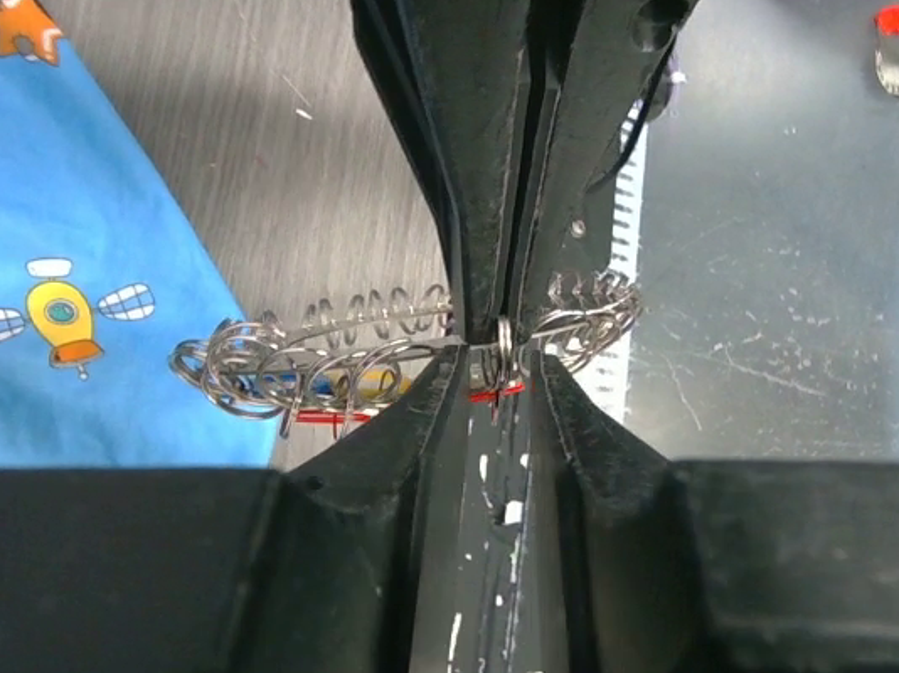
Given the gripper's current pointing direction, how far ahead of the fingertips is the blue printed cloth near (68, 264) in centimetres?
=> 10.0
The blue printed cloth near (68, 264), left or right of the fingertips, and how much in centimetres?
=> left 18.4
